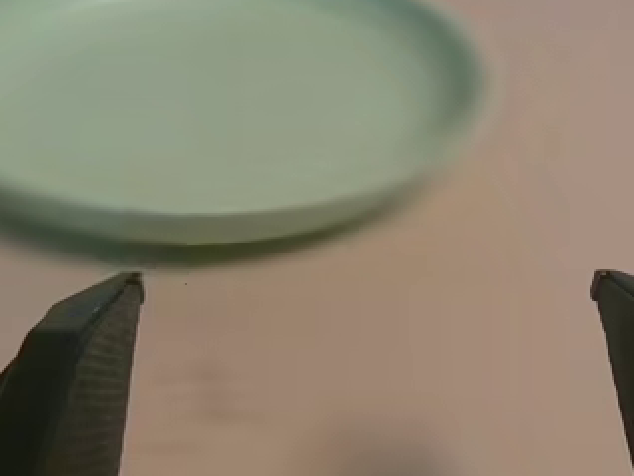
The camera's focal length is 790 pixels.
> what depth is the mint green round plate at column 184, row 94 at
Give it in cm. A rough figure will do. Leave out the unit.
27
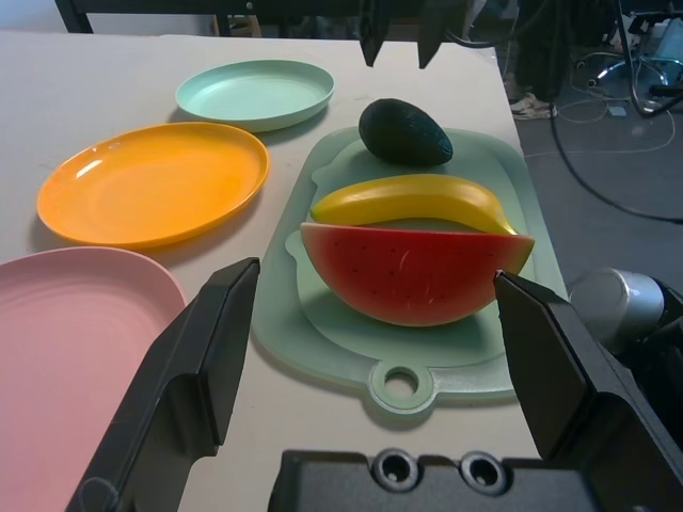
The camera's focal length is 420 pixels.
> what depth is the watermelon at column 417, row 271 at
Give it in cm. A rough figure will do. Leave out the unit.
23
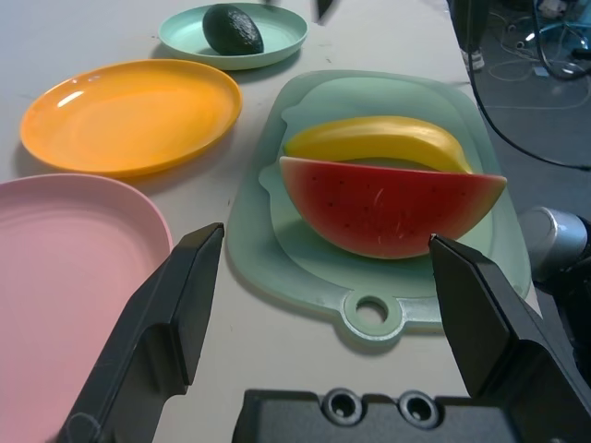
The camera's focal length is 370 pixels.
> what depth is the green plate at column 278, row 39 at
Give it in cm. A rough figure will do. Leave out the unit.
49
